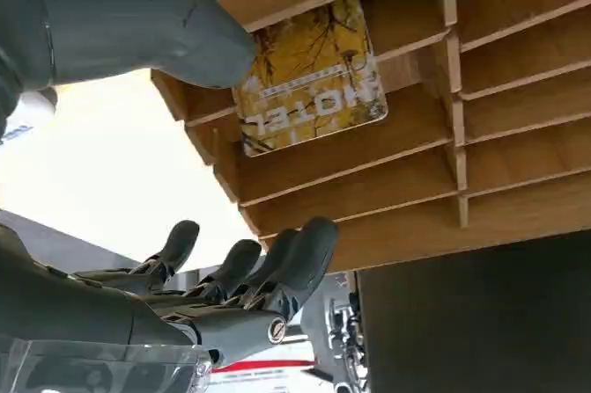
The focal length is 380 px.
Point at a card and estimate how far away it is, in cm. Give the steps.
Pixel: (309, 79)
Endpoints: (234, 96), (370, 56)
Size in pixels = √((370 − 234)² + (96 − 56)²) = 142 px
Actual size ≈ 5.4 cm
Distance = focal length × actual size / size in pixels = 380 × 5.4 / 142 = 14.5 cm
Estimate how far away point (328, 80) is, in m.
0.14
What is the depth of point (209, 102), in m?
0.16
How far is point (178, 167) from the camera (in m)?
0.37
